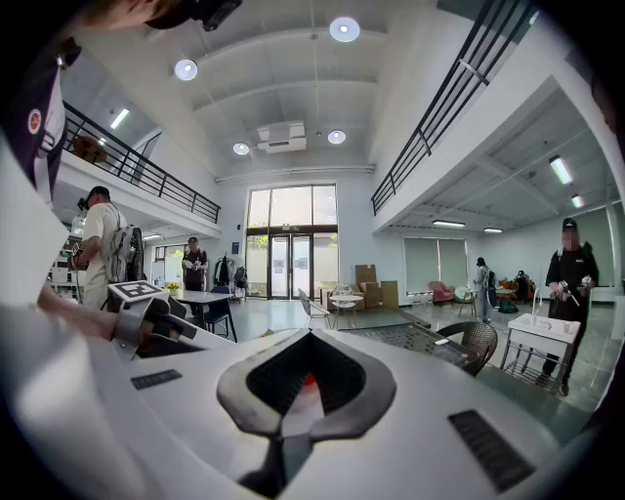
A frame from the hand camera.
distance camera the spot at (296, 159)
14.8 ft

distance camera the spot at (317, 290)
15.0 ft

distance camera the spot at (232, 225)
15.3 ft

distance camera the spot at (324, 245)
15.5 ft

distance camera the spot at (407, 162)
7.9 ft

